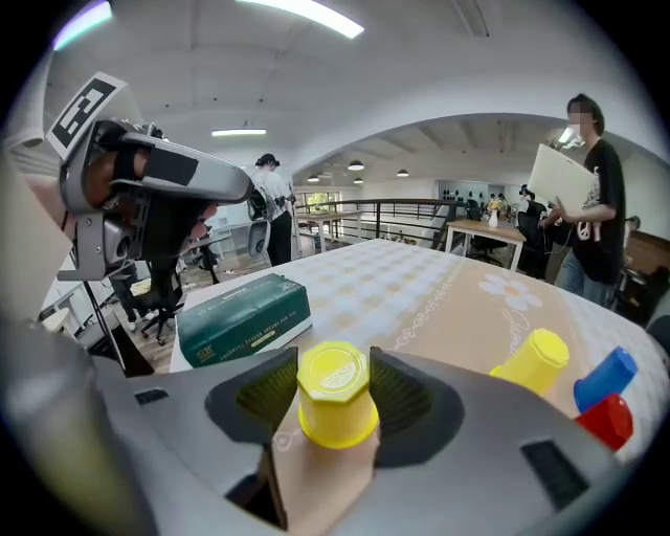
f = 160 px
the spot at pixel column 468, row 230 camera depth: 122.2 centimeters.
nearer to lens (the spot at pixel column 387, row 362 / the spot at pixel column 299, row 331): The spot at pixel column 387, row 362.
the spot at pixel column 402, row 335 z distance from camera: 20.7 centimeters.
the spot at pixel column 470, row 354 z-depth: 15.6 centimeters.
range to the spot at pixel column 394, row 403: 7.6 centimeters.
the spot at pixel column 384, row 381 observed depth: 8.6 centimeters.
